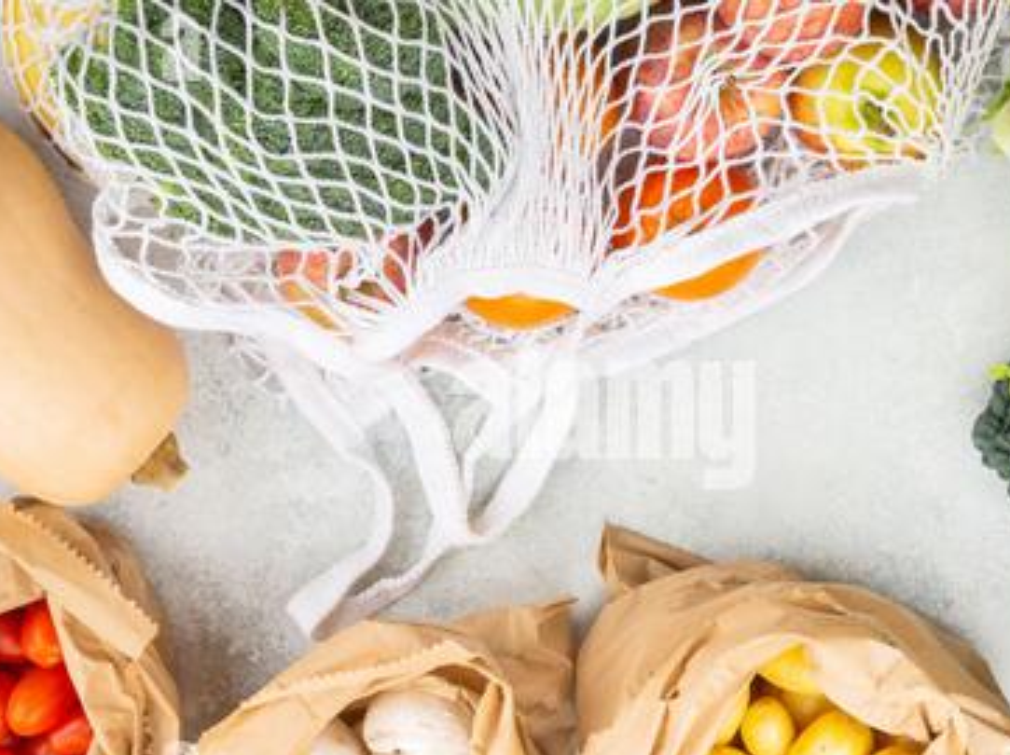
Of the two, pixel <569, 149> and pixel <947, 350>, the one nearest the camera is pixel <569, 149>.
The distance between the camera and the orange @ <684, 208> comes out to 41.4 inches.
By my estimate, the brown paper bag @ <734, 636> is 43.8 inches from the camera.
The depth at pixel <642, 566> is 48.2 inches.
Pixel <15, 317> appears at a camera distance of 43.6 inches.
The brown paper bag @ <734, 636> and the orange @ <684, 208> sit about 7.7 inches from each other.
